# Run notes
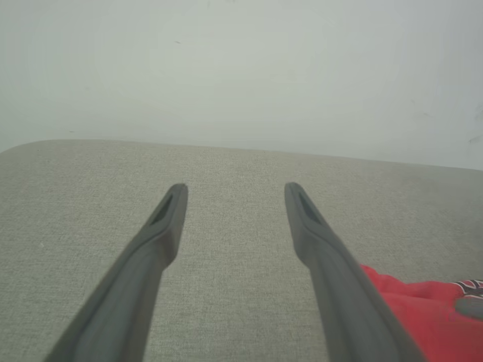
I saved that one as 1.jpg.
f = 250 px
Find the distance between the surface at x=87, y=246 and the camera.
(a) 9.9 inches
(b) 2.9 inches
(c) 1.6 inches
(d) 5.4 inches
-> a
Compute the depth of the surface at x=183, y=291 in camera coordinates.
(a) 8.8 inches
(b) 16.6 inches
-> a
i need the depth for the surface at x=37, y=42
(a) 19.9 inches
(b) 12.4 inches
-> a
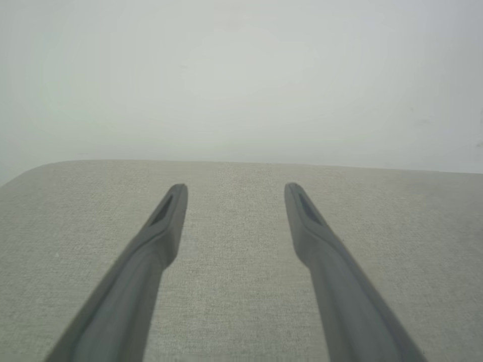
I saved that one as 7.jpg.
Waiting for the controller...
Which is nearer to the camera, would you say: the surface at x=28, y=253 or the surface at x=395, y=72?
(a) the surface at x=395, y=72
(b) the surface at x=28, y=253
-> b
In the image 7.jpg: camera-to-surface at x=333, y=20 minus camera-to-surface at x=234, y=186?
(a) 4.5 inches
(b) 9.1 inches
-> a
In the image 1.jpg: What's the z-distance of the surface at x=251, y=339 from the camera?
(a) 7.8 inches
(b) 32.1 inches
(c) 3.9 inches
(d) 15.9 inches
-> a
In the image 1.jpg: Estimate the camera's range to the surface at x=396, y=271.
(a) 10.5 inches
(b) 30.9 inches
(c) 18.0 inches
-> a
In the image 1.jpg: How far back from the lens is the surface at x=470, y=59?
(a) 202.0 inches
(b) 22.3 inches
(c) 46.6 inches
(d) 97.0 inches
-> b
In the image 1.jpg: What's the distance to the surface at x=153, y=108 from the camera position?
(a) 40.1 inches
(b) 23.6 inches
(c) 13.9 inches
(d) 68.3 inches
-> b
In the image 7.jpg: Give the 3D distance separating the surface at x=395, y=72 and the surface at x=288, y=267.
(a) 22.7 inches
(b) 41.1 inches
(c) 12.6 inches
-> a
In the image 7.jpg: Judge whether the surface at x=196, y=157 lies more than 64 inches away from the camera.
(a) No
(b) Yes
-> a
